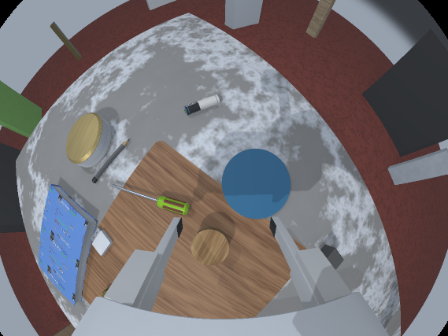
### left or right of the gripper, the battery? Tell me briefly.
left

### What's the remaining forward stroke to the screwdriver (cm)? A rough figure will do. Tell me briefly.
The screwdriver is 3 centimeters ahead.

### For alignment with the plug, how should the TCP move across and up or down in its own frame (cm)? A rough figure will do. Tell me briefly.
The move is 18 centimeters left and 5 centimeters down.

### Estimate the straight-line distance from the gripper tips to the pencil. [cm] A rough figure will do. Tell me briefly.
It measures 19 centimeters.

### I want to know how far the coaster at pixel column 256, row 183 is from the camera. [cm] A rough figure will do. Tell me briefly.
About 20 centimeters.

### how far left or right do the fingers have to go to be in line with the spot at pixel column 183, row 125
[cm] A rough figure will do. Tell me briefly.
6 centimeters left or so.

